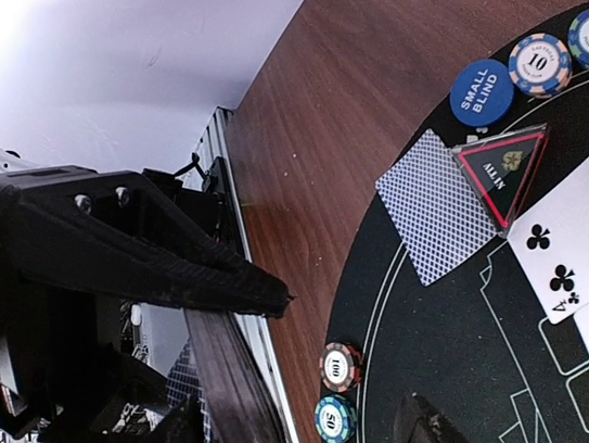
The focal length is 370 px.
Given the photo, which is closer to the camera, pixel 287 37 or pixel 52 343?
pixel 52 343

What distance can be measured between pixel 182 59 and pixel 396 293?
0.490 meters

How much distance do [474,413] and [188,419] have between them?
177 millimetres

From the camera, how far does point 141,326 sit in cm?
79.4

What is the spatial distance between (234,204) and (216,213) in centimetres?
2.8

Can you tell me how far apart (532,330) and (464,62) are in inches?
7.20

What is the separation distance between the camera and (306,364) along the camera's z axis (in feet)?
1.044

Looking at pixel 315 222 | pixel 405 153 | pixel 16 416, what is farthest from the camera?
pixel 315 222

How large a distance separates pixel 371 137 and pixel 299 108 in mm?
129

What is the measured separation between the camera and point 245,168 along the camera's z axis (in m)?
0.484

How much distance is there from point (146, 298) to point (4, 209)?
4.4cm

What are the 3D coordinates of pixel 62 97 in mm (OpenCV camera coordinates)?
(-390, -208, 510)

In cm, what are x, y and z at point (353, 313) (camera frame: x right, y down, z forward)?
(4.5, 7.1, 27.8)

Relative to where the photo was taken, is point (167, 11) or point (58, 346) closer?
point (58, 346)

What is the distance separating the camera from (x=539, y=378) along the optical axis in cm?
15.3

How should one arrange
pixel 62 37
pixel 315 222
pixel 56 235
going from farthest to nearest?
pixel 62 37, pixel 315 222, pixel 56 235

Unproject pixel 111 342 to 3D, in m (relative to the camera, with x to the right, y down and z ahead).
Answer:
(-0.084, 0.055, 0.148)

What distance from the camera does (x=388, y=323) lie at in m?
0.248

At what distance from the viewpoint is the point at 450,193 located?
22.3 cm

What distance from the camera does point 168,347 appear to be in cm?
63.9

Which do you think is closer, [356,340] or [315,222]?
[356,340]

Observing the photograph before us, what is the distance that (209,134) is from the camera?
625mm

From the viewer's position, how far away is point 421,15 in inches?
10.37
